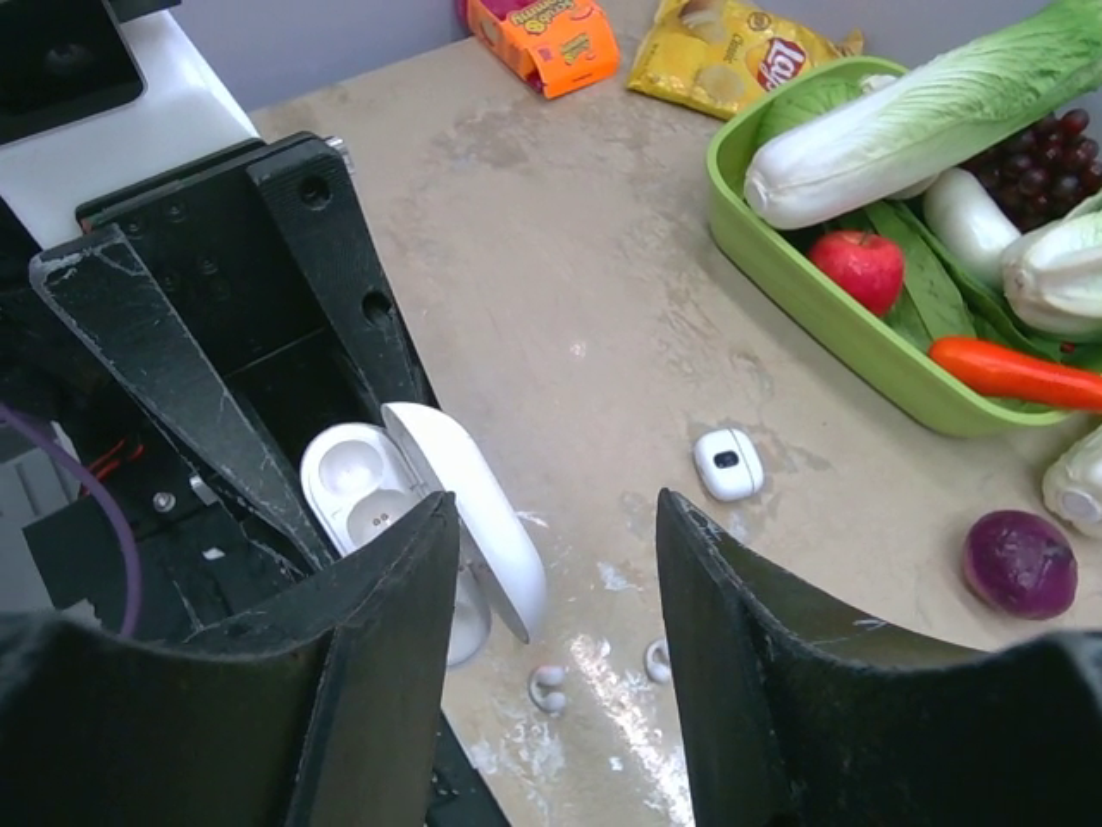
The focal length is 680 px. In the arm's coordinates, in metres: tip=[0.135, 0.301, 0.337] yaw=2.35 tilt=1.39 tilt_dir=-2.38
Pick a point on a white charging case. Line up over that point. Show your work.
White charging case: pixel (365, 472)
Going straight down, the gripper lands at: (514, 702)
Offset right in the picture ~ -0.045 m
Offset up in the picture ~ 0.012 m
Picture right, in the arm's axes = (cos(yaw), sin(yaw)) = (cos(2.35), sin(2.35)) = (-0.703, 0.711)
Picture up, in the arm's axes = (-sin(yaw), cos(yaw)) = (-0.711, -0.703)
Move = offset right * picture right + offset up * picture up = -0.045 * (-0.703, 0.711) + 0.012 * (-0.711, -0.703) = (0.023, -0.040) m
New position = tip + move = (0.135, 0.301) + (0.023, -0.040) = (0.158, 0.261) m
Distance to move = sqrt(0.023**2 + (-0.040)**2) = 0.046 m
Lined up already (within 0.02 m)? 0.046 >= 0.02, so no
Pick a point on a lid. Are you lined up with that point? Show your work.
Lid: pixel (441, 452)
Going straight down, the gripper lands at: (514, 702)
Offset right in the picture ~ -0.026 m
Offset up in the picture ~ 0.012 m
Picture right, in the arm's axes = (cos(yaw), sin(yaw)) = (cos(2.35), sin(2.35)) = (-0.703, 0.711)
Picture up, in the arm's axes = (-sin(yaw), cos(yaw)) = (-0.711, -0.703)
Move = offset right * picture right + offset up * picture up = -0.026 * (-0.703, 0.711) + 0.012 * (-0.711, -0.703) = (0.010, -0.027) m
New position = tip + move = (0.135, 0.301) + (0.010, -0.027) = (0.145, 0.274) m
Distance to move = sqrt(0.010**2 + (-0.027)**2) = 0.029 m
Lined up (within 0.02 m)? 0.029 >= 0.02, so no
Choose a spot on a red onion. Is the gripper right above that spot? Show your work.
Red onion: pixel (1020, 559)
Going straight down, the gripper lands at: (514, 702)
Offset right in the picture ~ 0.336 m
Offset up in the picture ~ 0.086 m
Picture right, in the arm's axes = (cos(yaw), sin(yaw)) = (cos(2.35), sin(2.35)) = (-0.703, 0.711)
Picture up, in the arm's axes = (-sin(yaw), cos(yaw)) = (-0.711, -0.703)
Move = offset right * picture right + offset up * picture up = 0.336 * (-0.703, 0.711) + 0.086 * (-0.711, -0.703) = (-0.297, 0.178) m
New position = tip + move = (0.135, 0.301) + (-0.297, 0.178) = (-0.162, 0.479) m
Distance to move = sqrt((-0.297)**2 + 0.178**2) = 0.346 m
Lined up (within 0.02 m)? 0.346 >= 0.02, so no
